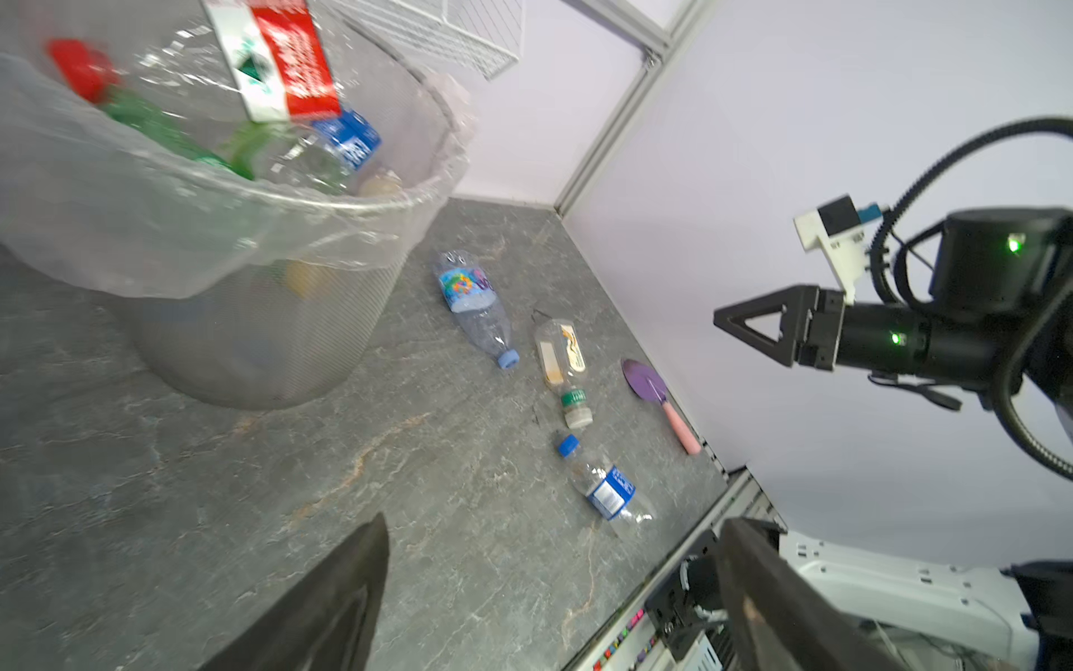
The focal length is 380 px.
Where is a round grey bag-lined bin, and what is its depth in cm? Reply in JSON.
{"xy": [277, 292], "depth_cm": 26.9}
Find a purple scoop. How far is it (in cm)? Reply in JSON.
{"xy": [646, 383], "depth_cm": 71.4}
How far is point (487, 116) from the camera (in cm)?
70.0
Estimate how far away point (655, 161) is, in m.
0.797
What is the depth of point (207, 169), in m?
0.182
